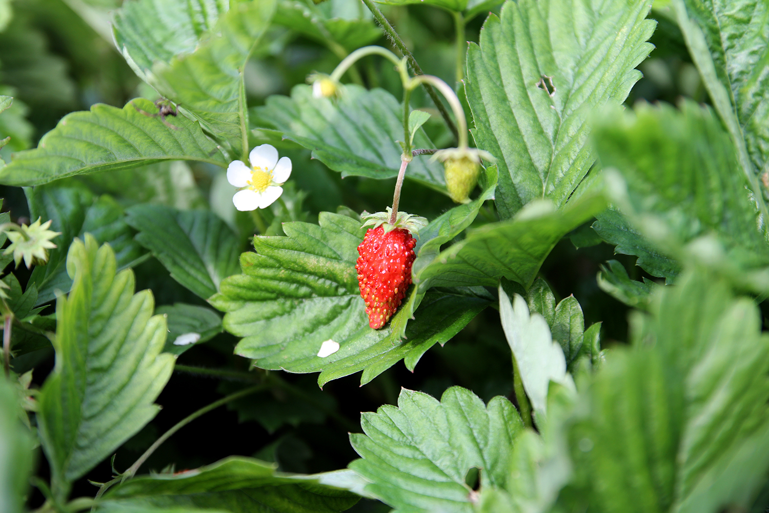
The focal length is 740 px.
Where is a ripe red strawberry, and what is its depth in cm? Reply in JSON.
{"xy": [386, 264], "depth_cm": 11.8}
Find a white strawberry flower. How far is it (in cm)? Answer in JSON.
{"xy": [258, 178], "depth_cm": 13.7}
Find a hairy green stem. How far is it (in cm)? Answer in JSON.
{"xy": [187, 421], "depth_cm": 13.2}
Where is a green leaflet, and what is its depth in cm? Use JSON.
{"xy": [327, 307], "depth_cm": 12.7}
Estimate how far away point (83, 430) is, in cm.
10.4
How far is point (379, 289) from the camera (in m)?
0.12
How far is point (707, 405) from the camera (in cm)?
8.8
